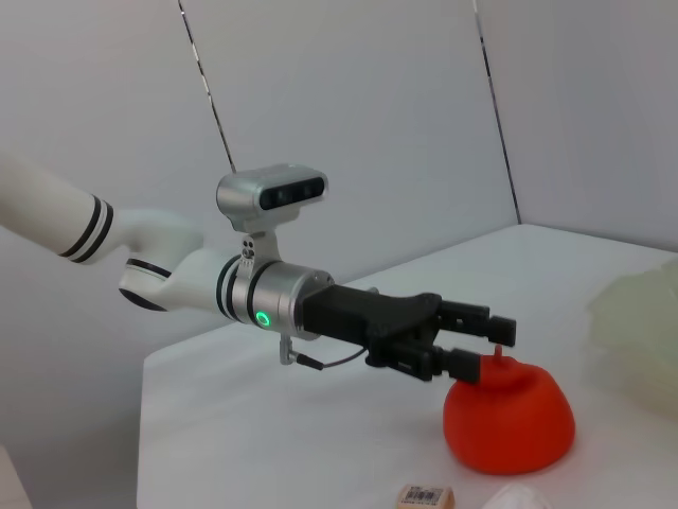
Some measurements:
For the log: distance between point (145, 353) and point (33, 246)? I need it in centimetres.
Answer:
20.2 centimetres
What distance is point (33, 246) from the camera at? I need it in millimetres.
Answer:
828 millimetres
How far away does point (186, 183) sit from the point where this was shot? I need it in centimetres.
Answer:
87.8 centimetres
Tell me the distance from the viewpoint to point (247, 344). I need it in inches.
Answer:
32.0 inches
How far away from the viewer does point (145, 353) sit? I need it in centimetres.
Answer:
89.4 centimetres
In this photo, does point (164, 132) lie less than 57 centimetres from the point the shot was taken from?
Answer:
No
